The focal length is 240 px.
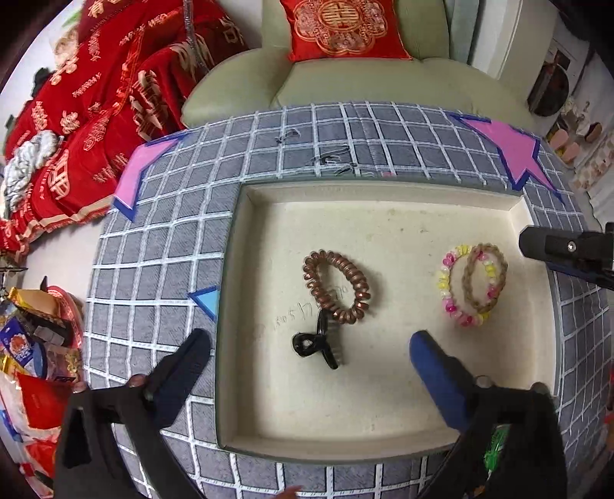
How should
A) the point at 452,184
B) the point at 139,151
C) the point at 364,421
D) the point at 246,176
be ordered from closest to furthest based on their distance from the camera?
the point at 364,421
the point at 452,184
the point at 246,176
the point at 139,151

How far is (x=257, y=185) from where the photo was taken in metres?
0.193

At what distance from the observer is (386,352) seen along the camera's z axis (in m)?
0.161

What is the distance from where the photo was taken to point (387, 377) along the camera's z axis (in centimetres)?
15.4

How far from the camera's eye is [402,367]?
0.156 m

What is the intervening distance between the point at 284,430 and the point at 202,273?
5.92 inches

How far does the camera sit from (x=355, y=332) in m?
0.168

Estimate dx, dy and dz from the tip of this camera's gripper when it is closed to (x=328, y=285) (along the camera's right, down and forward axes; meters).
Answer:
(0.014, -0.017, 0.051)

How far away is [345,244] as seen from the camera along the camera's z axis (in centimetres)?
19.5

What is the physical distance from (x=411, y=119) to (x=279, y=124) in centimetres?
17.7

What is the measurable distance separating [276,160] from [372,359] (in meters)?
0.214

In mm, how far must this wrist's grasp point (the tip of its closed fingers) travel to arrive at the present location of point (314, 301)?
49

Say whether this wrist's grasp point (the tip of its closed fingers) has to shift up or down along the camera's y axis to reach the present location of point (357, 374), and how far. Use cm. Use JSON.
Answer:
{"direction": "down", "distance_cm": 4.7}

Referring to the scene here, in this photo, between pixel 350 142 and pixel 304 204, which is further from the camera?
pixel 350 142

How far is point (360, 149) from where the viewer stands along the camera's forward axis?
23.6 centimetres

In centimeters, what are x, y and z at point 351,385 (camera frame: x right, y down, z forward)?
(3.1, 9.0, 15.5)

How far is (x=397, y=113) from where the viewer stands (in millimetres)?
261

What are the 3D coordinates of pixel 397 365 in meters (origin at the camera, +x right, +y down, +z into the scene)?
(0.065, 0.077, 0.157)

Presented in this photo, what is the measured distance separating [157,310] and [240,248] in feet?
0.350

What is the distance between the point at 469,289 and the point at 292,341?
6.00 inches

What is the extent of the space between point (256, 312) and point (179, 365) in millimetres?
108

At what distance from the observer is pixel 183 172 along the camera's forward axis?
0.822 ft

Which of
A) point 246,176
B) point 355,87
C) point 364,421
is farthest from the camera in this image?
point 355,87

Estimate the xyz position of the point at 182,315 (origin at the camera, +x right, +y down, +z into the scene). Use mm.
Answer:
(-114, 47, 186)

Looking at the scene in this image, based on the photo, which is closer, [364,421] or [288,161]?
[364,421]

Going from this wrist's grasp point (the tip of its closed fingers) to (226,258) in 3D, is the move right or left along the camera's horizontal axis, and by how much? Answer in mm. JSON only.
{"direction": "left", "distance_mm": 61}

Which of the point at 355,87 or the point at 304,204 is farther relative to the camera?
the point at 355,87
